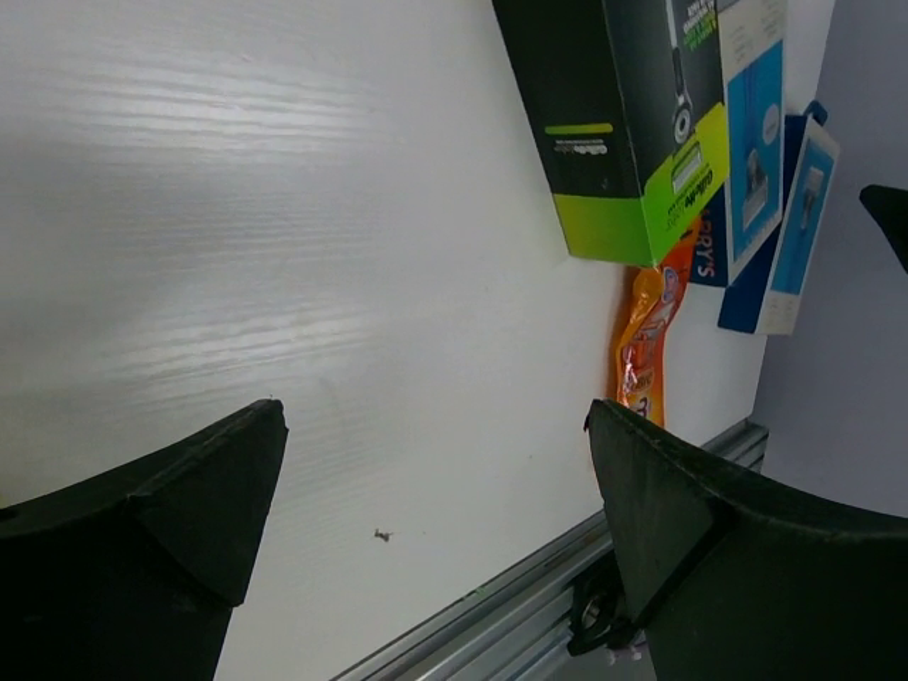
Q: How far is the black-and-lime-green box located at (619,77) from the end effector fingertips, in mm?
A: 171 mm
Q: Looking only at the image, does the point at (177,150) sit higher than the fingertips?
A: yes
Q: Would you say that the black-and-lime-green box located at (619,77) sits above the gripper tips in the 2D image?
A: yes
